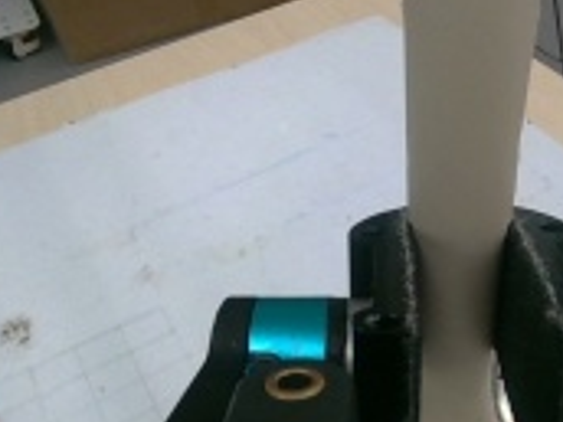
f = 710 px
For the log: distance between point (135, 335) and the skimmer at (469, 63)? Answer in a sentence. A straight line from point (135, 335) to the skimmer at (469, 63) would be 0.324 m long.
If I drew a straight line from point (482, 348) to point (109, 171), how long would it be? Answer in a sentence. From point (482, 348) to point (109, 171) it is 0.417 m.
Please report the distance between the lens and the skimmer at (469, 63). Answer in a sentence. The skimmer at (469, 63) appears at a camera distance of 0.086 m.
Which is nearest the camera out of point (135, 335) and point (152, 204)? Answer in a sentence. When point (135, 335) and point (152, 204) are compared by distance to the camera, the closer is point (135, 335).
Distance of point (240, 4) from the lens? Answer in a sentence. From the lens, point (240, 4) is about 2.136 m away.
Of the two, point (482, 348) and point (14, 273), which is closest to the camera? Answer in a sentence. Comparing point (482, 348) with point (14, 273), the nearer to the camera is point (482, 348).
Based on this photo, what's the distance between point (27, 374) and point (152, 204)? Answer in a sentence. The estimated distance from point (152, 204) to point (27, 374) is 0.131 m.
